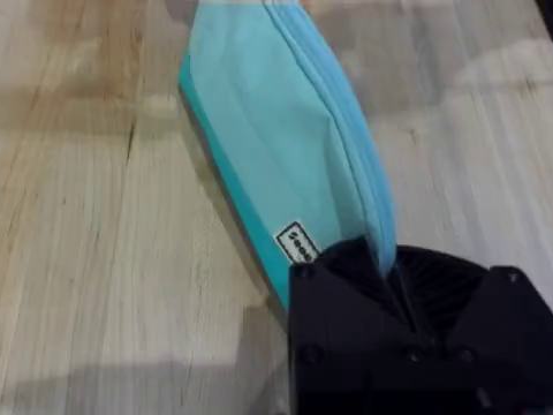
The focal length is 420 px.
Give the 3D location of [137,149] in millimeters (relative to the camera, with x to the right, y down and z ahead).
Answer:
(-92, -39, 282)

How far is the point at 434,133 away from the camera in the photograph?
1.088 feet

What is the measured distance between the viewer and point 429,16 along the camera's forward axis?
1.280ft

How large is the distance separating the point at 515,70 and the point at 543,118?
0.173ft

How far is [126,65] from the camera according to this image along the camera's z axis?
309mm

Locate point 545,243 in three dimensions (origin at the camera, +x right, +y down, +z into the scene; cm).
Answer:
(19.8, 2.7, 30.5)

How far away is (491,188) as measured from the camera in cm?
31.8

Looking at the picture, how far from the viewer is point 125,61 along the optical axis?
1.017 ft

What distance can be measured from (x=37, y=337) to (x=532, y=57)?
45.6cm

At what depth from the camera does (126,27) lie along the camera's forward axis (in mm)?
324

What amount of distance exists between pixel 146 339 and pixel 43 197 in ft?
0.355

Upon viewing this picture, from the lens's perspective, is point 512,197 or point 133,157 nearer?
point 133,157

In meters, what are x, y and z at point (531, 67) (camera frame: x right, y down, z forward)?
(0.236, -0.129, 0.385)

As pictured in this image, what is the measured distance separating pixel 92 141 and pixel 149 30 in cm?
10.6

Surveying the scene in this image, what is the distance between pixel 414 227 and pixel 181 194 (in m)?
0.161

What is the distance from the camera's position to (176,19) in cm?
33.6

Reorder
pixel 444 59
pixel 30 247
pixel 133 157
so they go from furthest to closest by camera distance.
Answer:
pixel 444 59
pixel 133 157
pixel 30 247

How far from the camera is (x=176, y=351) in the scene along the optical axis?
0.765 ft

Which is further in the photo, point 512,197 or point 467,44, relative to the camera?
point 467,44

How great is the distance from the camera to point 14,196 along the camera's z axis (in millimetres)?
255

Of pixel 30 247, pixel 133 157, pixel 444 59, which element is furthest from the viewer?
pixel 444 59

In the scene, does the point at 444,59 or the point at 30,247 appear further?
the point at 444,59

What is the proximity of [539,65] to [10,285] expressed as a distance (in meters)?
0.457
